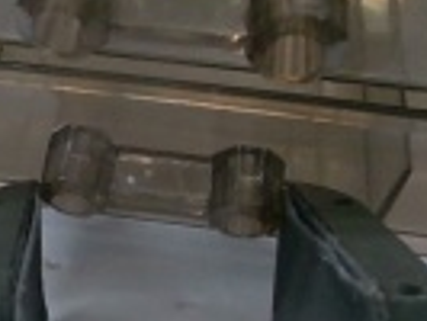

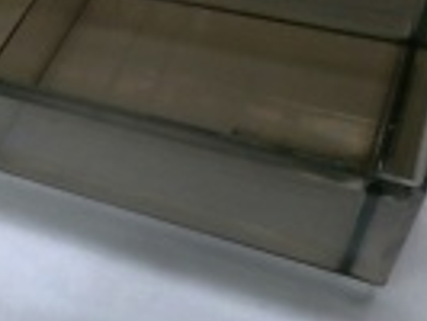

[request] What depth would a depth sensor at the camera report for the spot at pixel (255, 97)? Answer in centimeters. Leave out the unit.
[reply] 15.0
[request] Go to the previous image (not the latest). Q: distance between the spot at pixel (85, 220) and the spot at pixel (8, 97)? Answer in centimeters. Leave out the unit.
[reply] 4.0
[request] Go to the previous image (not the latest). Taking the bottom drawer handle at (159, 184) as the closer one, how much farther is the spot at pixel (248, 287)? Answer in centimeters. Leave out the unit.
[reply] 2.9
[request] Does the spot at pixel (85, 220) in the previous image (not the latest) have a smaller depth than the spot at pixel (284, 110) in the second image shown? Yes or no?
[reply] yes
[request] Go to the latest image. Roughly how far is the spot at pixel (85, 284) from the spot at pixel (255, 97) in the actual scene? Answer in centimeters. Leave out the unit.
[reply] 5.3
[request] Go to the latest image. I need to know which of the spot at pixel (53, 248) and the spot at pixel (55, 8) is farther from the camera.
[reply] spot at pixel (55, 8)
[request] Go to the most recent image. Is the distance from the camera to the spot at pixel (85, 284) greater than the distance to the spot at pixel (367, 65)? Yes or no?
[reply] no
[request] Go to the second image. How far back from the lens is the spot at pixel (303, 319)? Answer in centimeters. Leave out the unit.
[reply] 12.4
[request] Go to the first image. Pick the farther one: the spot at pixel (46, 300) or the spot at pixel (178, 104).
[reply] spot at pixel (46, 300)
